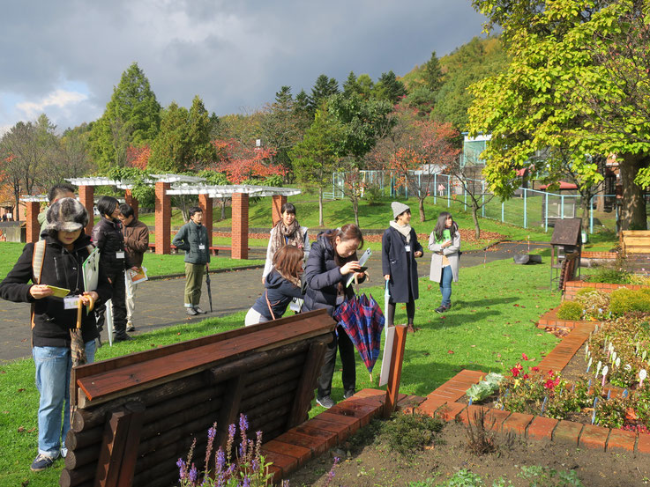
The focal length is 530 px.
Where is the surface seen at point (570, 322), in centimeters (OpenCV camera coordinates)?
(338, 109, 732)

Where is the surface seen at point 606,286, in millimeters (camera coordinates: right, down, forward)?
(4600, 707, 8688)

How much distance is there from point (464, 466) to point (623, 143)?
1402cm

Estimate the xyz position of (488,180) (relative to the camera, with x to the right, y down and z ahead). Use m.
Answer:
(5.63, -2.16, 18.34)

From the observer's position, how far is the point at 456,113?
4878 centimetres

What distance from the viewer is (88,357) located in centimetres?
381

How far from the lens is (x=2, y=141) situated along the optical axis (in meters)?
40.1

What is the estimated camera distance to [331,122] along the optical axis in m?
38.8

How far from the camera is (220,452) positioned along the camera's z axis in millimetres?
2369

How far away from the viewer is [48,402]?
11.6 ft

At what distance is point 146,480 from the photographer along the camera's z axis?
246 cm

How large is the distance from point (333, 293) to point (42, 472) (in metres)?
2.49

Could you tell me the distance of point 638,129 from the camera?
1252 centimetres

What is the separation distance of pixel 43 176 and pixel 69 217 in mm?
44457

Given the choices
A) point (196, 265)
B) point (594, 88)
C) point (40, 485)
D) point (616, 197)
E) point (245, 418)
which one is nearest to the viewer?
point (245, 418)

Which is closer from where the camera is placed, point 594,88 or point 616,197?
point 594,88

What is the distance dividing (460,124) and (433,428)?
1861 inches

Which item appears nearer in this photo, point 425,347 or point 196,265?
point 425,347

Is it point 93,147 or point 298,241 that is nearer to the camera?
point 298,241

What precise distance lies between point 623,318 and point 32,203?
31.8 metres

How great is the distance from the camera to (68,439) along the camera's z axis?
2098 millimetres

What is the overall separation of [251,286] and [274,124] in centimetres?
3811

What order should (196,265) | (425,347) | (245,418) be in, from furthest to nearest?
(196,265) → (425,347) → (245,418)
